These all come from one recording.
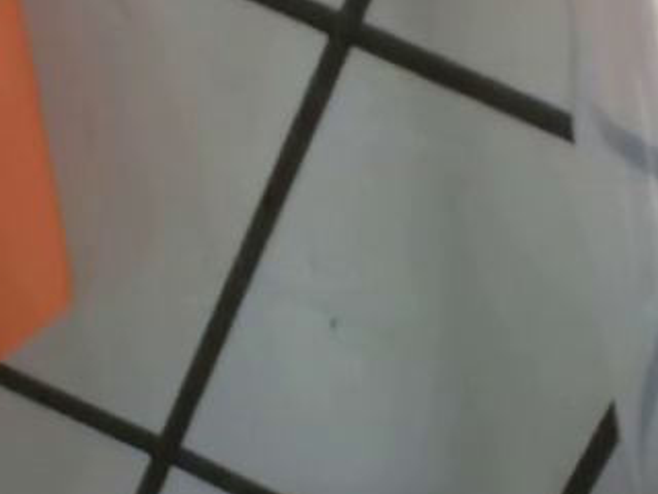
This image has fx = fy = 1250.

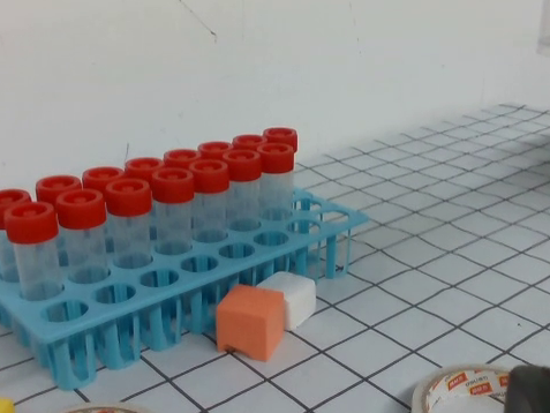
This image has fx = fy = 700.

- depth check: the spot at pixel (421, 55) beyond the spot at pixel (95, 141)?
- yes
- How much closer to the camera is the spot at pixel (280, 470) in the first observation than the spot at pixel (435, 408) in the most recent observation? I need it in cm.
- 27.9 cm
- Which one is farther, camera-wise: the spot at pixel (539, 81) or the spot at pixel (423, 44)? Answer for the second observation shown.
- the spot at pixel (539, 81)
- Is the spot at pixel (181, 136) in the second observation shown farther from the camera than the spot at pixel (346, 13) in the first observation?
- yes
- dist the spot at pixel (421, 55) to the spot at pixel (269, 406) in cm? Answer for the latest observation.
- 67.3 cm
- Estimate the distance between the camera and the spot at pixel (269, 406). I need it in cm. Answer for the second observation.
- 43.2 cm
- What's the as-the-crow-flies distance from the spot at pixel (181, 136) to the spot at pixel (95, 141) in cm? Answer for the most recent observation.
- 9.8 cm
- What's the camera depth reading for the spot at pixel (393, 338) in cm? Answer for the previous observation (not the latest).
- 13.9 cm
